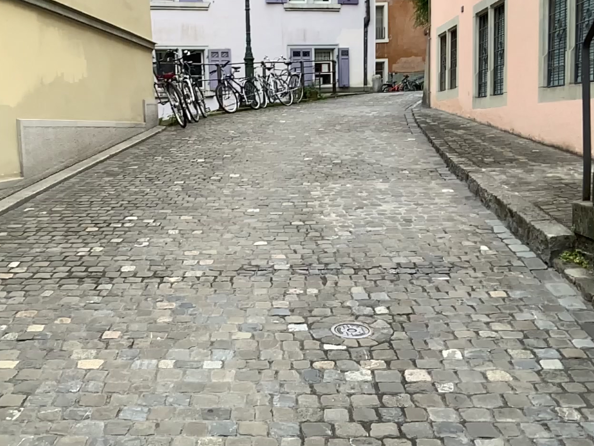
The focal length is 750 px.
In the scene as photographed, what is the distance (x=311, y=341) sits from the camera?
3.40m

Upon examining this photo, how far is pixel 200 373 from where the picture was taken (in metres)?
3.08

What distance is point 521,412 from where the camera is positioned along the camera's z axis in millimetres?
2826

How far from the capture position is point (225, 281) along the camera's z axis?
4191mm

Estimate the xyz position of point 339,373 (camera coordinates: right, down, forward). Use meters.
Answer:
(0.17, 0.61, 3.10)

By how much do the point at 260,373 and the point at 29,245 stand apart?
7.95 feet

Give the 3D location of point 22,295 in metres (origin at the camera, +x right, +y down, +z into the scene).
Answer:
(-1.48, 0.39, 3.95)

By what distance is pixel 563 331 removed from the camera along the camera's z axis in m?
3.53

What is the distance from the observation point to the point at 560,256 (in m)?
4.43

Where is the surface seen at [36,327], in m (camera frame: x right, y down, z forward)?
(-1.25, 0.50, 3.52)

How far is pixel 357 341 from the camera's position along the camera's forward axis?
11.2 feet

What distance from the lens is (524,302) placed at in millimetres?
3882

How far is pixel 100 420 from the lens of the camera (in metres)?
2.70
